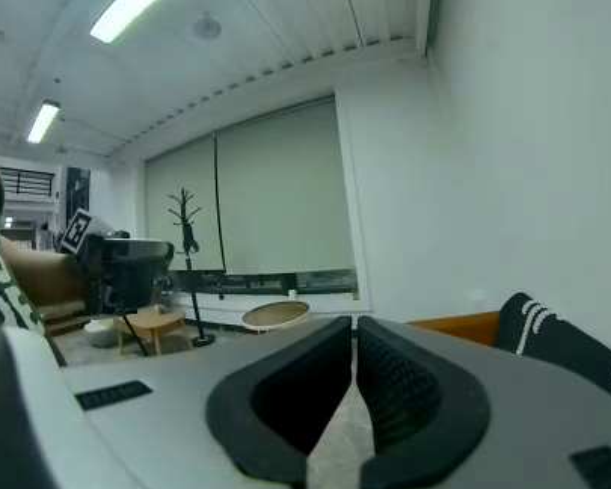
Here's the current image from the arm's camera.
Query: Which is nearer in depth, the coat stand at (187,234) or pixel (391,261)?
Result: pixel (391,261)
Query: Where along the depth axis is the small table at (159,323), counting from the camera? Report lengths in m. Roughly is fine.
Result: 1.9
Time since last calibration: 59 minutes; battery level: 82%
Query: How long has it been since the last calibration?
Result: 59 minutes
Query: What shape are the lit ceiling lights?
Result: Long rectangles
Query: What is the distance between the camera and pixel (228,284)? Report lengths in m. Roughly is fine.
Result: 3.1
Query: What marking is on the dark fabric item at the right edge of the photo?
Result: It has pale, braid-like stripes running across it.
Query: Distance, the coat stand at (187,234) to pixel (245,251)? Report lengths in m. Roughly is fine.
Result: 0.7
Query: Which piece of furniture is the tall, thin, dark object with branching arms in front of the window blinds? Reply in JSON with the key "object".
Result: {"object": "coat stand"}
